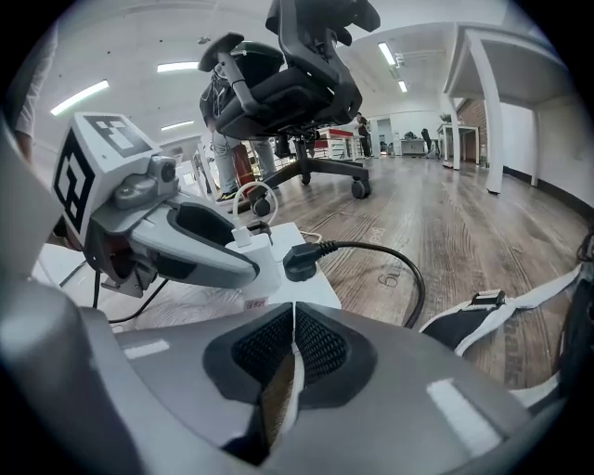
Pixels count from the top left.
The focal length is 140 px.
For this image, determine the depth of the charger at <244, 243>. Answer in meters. ~0.123 m
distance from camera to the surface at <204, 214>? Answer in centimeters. ~13.1 cm
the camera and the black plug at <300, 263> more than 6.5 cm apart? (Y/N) Y
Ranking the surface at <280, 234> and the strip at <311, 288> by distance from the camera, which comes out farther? the surface at <280, 234>
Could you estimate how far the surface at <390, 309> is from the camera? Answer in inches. ~4.6 in
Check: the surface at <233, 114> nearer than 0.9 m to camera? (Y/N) Y
